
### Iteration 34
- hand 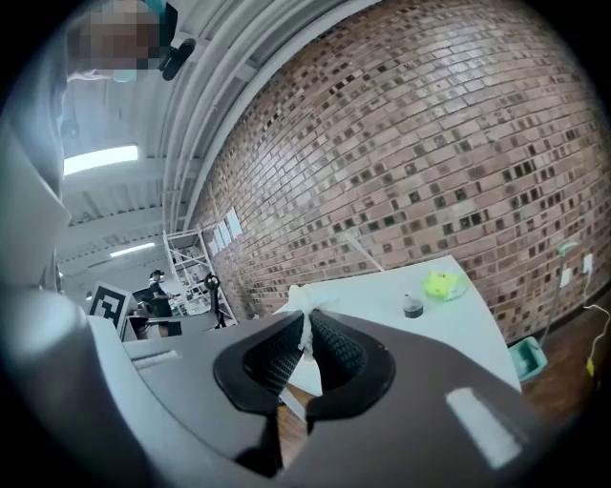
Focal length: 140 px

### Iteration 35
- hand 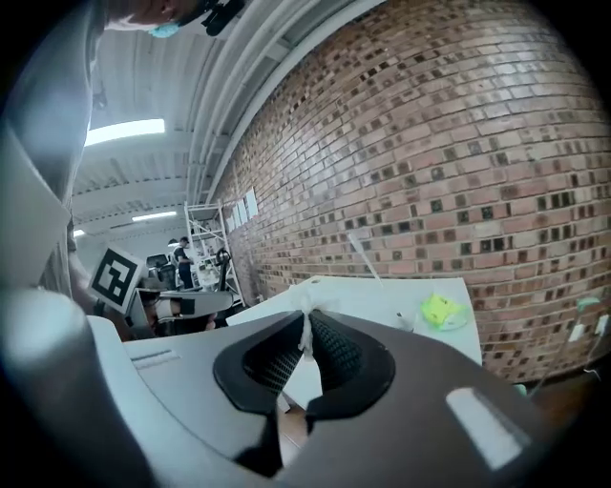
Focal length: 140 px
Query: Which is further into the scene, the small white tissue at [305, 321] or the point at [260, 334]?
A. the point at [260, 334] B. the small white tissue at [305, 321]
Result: B
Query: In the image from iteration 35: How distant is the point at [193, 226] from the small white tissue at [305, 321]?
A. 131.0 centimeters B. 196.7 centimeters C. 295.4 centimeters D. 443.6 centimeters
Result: C
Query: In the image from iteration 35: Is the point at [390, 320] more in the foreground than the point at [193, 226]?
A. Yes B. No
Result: A
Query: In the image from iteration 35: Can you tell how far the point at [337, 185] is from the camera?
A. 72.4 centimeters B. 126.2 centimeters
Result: A
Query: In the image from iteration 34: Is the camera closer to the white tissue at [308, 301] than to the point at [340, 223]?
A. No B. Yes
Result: B
